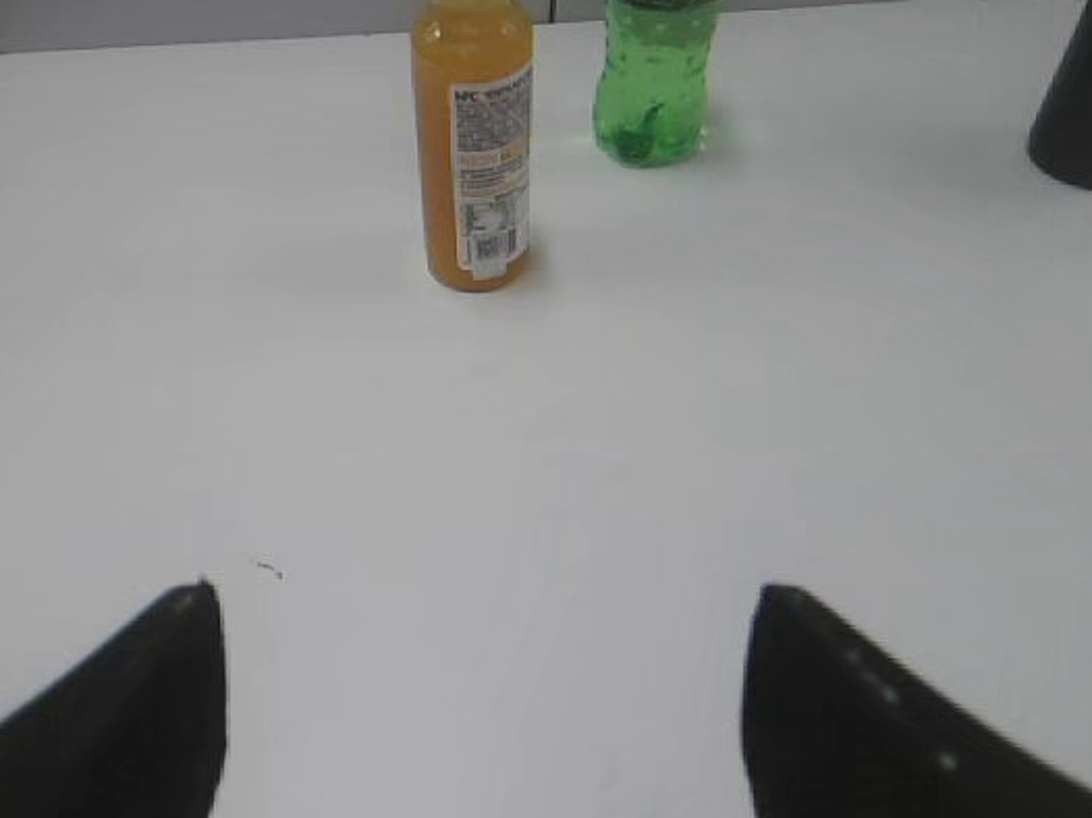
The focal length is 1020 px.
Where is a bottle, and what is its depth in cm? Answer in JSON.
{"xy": [472, 36], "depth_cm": 41.1}
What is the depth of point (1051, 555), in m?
0.39
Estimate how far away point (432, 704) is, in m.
0.36
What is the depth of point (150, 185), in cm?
56.6
